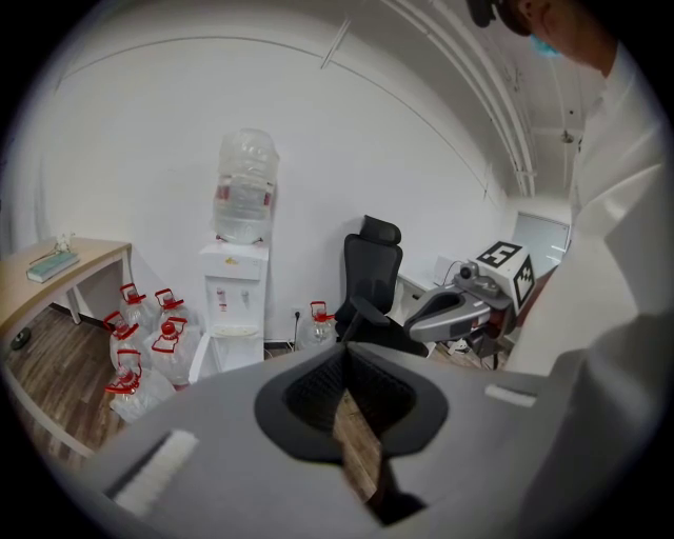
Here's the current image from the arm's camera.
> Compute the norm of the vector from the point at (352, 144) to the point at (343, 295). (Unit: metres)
It's about 1.088 m.
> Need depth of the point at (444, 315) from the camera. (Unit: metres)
Maybe 0.167 m.
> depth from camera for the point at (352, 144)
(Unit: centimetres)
Roughly 88.0 cm.
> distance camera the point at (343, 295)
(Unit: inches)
49.4 in or so.
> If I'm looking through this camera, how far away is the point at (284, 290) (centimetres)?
Depth: 104.9 cm.
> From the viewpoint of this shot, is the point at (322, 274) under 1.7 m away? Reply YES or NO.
YES.
